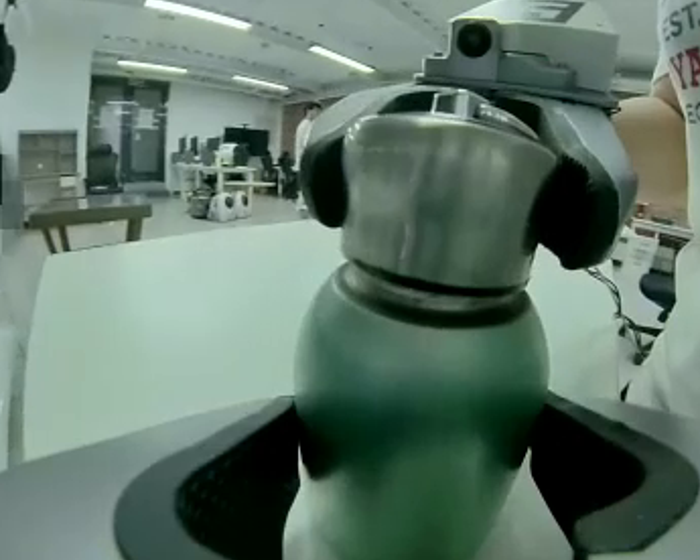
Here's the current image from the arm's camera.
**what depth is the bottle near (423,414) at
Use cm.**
approx. 7.7 cm

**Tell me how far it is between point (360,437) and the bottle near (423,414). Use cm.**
approx. 2.1 cm

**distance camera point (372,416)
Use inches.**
approx. 3.2 in

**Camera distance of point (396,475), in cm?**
approx. 8.6 cm

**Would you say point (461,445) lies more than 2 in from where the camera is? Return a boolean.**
true

